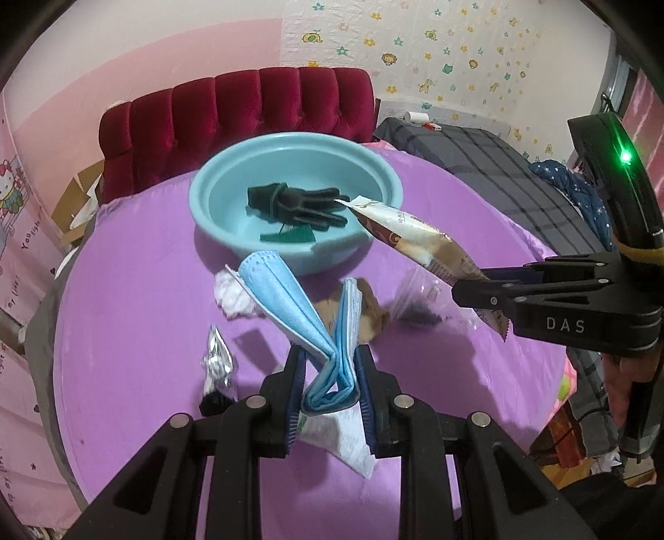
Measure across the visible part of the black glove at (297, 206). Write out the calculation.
Real size ≈ 12.9 cm
Edge pixels: (248, 202), (333, 209)
Apparent size = sqrt((333 - 248)^2 + (209 - 202)^2) = 85 px
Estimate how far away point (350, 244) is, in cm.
23.8
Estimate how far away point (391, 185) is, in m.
0.303
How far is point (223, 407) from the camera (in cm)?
19.7
